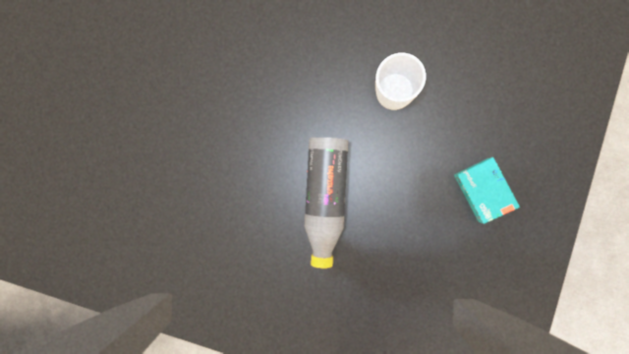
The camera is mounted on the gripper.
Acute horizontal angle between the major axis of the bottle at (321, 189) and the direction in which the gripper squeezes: 88°
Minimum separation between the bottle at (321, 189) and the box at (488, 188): 150 millimetres
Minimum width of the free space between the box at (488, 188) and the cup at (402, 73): 118 millimetres
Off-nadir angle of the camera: 8°
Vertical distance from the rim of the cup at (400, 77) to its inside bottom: 72 millimetres
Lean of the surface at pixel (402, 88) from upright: 90°
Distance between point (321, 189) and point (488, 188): 224 millimetres
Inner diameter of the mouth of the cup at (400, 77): 54 millimetres
